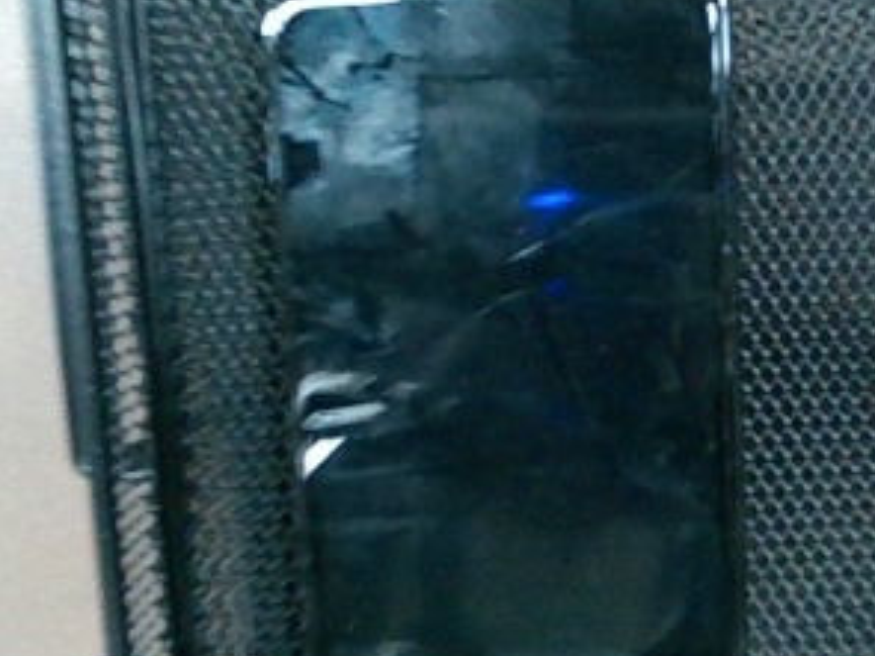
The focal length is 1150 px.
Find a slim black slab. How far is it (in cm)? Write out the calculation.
Position in the image: (511, 455)
Edge pixels: (294, 460), (730, 445)
Size in the image = √((730 − 294)² + (460 − 445)²) = 436 px
Real size ≈ 7.2 cm
Distance from the camera = focal length × real size ÷ size in the image = 1150 × 7.2 ÷ 436 = 19.0 cm
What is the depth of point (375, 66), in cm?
18.0
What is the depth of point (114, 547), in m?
0.177
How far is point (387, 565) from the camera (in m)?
0.193
